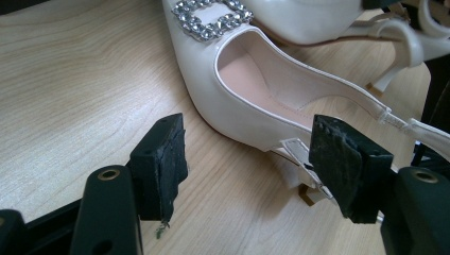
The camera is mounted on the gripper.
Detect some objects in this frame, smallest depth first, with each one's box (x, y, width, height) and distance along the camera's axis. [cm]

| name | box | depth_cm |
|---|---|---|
| white high heel shoe | [390, 0, 60, 61] | 19.0 |
| white high heel shoe | [242, 0, 181, 91] | 19.9 |
| white high heel shoe | [163, 0, 287, 198] | 20.5 |

